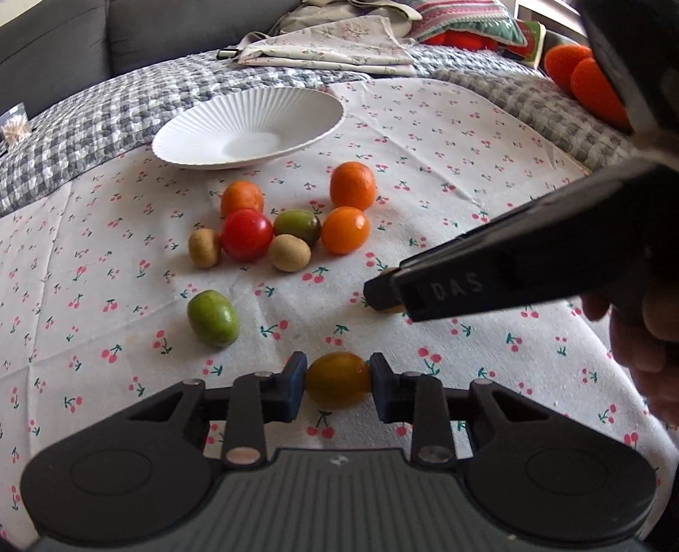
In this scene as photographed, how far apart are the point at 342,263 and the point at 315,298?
3.5 centimetres

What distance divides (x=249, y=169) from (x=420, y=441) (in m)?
0.315

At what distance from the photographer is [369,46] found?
525 mm

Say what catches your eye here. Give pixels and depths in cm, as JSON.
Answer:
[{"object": "orange tomato", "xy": [345, 230], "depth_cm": 22.4}, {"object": "white ribbed plate", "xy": [203, 120], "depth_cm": 35.4}, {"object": "red tomato", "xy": [246, 234], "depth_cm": 21.8}, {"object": "yellow-green tomato", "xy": [338, 379], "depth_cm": 13.6}, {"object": "lone green fruit", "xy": [212, 319], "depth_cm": 17.4}, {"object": "grey checked blanket", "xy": [81, 134], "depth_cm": 33.0}]

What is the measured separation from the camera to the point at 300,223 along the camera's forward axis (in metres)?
0.228

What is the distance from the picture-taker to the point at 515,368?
0.170m

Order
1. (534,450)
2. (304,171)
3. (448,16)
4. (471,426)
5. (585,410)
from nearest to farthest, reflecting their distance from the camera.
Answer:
(534,450) → (471,426) → (585,410) → (304,171) → (448,16)

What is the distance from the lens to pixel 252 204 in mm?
245

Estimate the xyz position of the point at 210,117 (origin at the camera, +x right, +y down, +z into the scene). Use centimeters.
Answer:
(-16.5, -20.3, 35.9)

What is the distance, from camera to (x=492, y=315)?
0.196 m

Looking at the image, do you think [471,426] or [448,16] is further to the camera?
[448,16]

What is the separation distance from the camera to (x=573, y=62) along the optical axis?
13.21 inches

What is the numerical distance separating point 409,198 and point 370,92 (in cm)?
26.8

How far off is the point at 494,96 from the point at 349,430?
49.8cm

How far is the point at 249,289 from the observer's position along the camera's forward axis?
213mm

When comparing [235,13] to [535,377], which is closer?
[535,377]

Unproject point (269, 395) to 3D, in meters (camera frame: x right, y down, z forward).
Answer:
(-0.023, 0.039, 0.099)

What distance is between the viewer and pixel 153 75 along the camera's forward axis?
1.748 ft
